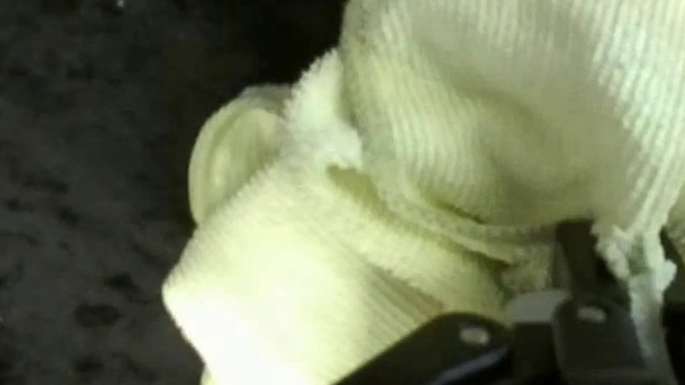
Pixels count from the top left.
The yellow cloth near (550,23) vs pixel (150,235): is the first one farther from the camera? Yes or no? no
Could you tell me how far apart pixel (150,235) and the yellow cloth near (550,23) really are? roughly 13.2 cm
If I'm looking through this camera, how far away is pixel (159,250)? roughly 23.8 cm
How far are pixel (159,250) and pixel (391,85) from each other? roughly 10.2 cm
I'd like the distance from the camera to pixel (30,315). roughly 24.2 cm
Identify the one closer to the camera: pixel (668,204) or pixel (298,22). pixel (668,204)
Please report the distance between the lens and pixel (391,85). roughly 16.2 cm
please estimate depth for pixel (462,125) roughly 16.0 cm
